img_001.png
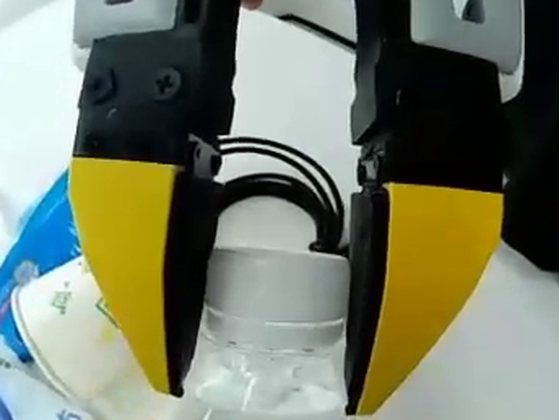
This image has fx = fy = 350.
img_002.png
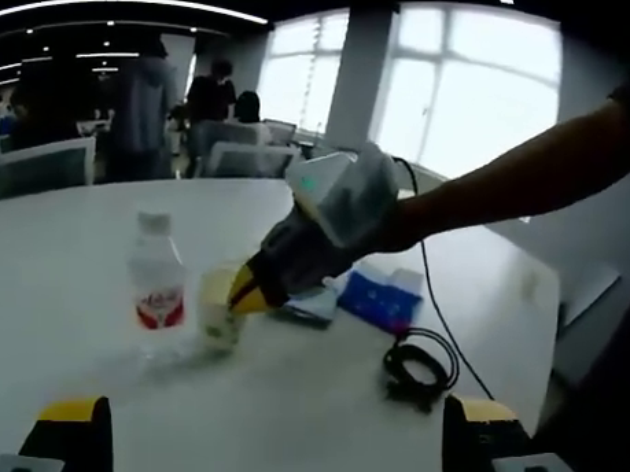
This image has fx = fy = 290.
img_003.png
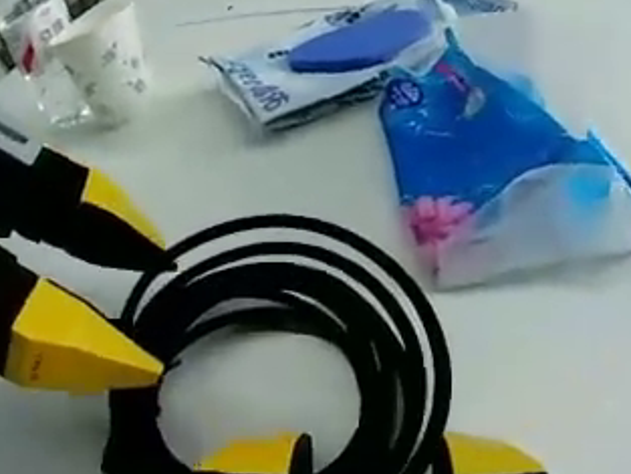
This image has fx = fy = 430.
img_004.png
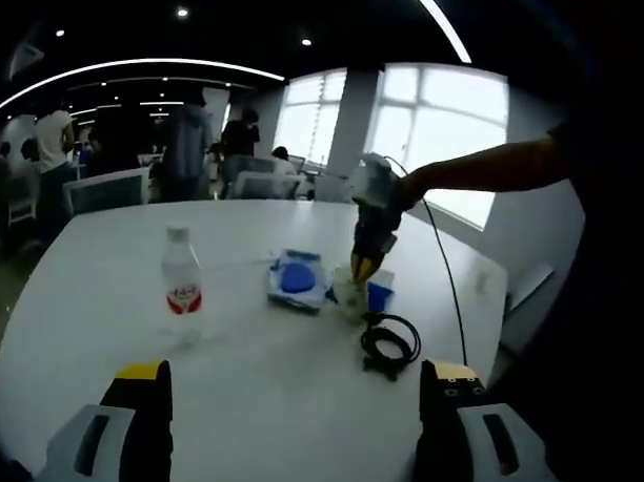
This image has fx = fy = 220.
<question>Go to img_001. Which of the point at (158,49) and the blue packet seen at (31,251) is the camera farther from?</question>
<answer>the blue packet seen at (31,251)</answer>
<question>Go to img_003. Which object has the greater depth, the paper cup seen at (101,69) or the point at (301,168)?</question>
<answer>the paper cup seen at (101,69)</answer>
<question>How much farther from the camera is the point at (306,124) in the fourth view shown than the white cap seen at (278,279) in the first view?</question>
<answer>4.033 m</answer>
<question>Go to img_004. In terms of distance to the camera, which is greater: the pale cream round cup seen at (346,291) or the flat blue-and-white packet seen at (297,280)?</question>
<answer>the flat blue-and-white packet</answer>
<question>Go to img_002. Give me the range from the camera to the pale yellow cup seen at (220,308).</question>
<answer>approximately 0.290 m</answer>
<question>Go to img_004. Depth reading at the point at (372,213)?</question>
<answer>approximately 0.352 m</answer>
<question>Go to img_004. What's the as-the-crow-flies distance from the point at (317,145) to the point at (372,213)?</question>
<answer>approximately 3.982 m</answer>
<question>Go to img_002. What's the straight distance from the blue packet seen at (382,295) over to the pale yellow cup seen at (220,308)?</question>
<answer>approximately 0.279 m</answer>
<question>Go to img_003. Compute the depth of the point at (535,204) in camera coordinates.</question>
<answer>approximately 0.137 m</answer>
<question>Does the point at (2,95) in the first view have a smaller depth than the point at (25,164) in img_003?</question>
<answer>no</answer>
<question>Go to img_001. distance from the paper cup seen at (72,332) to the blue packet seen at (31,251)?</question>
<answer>approximately 0.090 m</answer>
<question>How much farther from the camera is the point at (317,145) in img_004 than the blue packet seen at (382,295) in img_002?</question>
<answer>3.455 m</answer>
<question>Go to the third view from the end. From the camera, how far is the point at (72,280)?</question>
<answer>approximately 0.350 m</answer>
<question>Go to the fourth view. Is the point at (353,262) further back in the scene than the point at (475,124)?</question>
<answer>no</answer>
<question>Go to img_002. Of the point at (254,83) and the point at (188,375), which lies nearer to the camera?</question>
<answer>the point at (188,375)</answer>
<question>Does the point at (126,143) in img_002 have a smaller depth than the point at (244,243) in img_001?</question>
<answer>no</answer>
